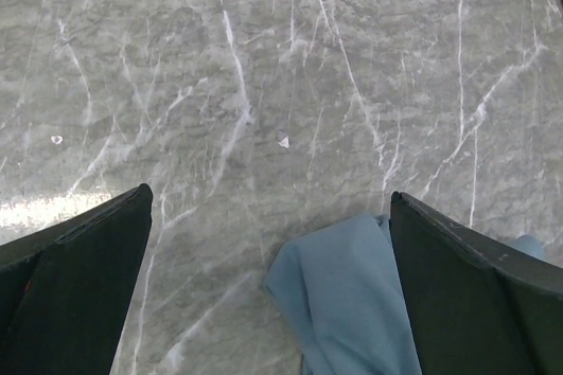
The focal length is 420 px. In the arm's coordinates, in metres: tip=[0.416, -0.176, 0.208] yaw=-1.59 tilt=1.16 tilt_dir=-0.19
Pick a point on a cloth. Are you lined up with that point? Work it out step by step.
Cloth: at (333, 284)
Where the gripper would land if lowered straight down: (189, 227)
Offset right in the picture ≈ 0.099 m
Offset up in the picture ≈ -0.040 m
Picture right, in the arm's axes = (cos(yaw), sin(yaw)) = (cos(-1.59), sin(-1.59)) = (-0.019, -1.000)
Picture up, in the arm's axes = (-sin(yaw), cos(yaw)) = (1.000, -0.019)
Move = offset right × picture right + offset up × picture up = 0.099 × (-0.019, -1.000) + (-0.040) × (1.000, -0.019) = (-0.042, -0.098) m
Goal = tip + move = (0.416, -0.176) + (-0.042, -0.098) = (0.374, -0.274) m
Distance to move = √((-0.042)² + (-0.098)²) = 0.107 m
Lined up (within 0.02 m)? 0.107 ≥ 0.02, so no
